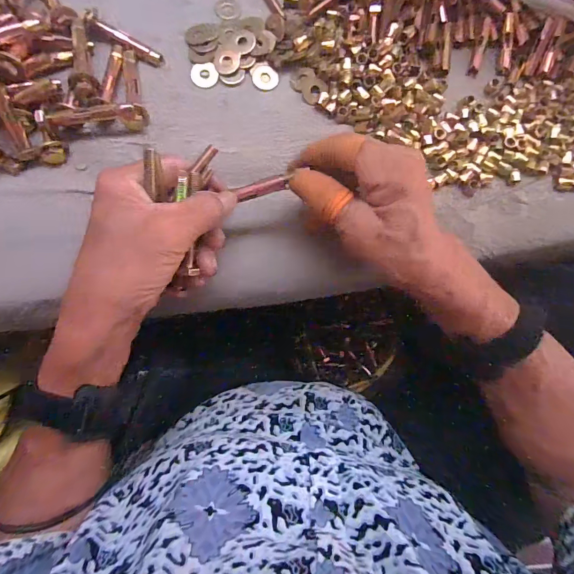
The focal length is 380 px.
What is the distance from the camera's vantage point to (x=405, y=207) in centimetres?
21.0

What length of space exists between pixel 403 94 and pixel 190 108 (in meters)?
0.170

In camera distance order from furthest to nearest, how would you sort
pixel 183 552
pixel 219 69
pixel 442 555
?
pixel 219 69 > pixel 442 555 > pixel 183 552

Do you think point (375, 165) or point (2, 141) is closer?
point (375, 165)

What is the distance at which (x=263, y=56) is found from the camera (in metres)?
0.296

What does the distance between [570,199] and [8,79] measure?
425mm

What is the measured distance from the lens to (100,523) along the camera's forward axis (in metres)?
0.237

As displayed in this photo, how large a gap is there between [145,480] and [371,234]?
0.219m

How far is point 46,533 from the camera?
229 millimetres

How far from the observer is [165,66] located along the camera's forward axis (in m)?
0.286

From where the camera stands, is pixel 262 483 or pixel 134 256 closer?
pixel 134 256

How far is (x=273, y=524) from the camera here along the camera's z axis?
0.228 meters

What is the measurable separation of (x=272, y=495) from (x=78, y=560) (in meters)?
0.107

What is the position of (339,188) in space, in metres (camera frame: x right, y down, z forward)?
(0.032, -0.060, 0.223)

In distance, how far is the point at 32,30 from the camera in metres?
0.249

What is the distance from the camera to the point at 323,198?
8.92 inches

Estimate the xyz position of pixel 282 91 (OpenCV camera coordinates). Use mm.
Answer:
(-3, -161, 297)

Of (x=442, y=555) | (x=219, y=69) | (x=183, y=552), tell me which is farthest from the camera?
(x=219, y=69)

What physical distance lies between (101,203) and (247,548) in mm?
200

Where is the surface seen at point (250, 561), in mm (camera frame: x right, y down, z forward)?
(-18, 137, 200)

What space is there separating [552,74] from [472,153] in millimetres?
105

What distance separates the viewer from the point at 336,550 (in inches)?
8.08

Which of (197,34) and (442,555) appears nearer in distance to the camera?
(442,555)
